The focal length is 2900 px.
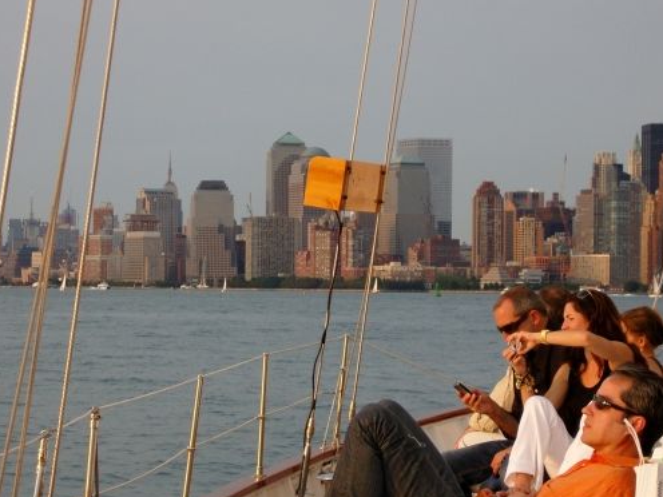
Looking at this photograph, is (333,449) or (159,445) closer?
(333,449)

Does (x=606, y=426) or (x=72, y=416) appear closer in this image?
(x=606, y=426)

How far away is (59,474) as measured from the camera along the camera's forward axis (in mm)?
31435

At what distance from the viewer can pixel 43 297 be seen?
7.21 meters

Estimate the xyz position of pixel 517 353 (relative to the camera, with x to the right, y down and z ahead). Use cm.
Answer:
(61, 34, 952)

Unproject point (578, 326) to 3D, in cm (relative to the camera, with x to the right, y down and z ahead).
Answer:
(80, 25, 944)

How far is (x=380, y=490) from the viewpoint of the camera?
737 centimetres

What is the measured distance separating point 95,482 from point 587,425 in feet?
8.63

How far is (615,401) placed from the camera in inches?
255

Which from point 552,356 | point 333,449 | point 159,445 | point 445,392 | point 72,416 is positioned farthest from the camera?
point 445,392

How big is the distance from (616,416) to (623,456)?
0.11 m

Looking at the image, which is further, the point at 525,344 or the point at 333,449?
the point at 333,449

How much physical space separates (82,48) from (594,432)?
1880 mm

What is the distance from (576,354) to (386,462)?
241cm

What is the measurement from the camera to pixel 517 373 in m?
9.87

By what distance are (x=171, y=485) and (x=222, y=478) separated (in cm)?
314

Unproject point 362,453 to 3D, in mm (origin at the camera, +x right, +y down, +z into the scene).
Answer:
(79, 519, 7344)

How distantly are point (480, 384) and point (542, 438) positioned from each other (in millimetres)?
58286

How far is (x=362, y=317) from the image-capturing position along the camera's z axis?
40.8 ft

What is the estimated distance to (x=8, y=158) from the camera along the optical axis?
6987 mm

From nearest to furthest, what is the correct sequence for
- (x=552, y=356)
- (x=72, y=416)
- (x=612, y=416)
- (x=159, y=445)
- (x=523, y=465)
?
(x=612, y=416) < (x=523, y=465) < (x=552, y=356) < (x=159, y=445) < (x=72, y=416)

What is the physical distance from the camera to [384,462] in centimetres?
739

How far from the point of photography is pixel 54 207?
301 inches
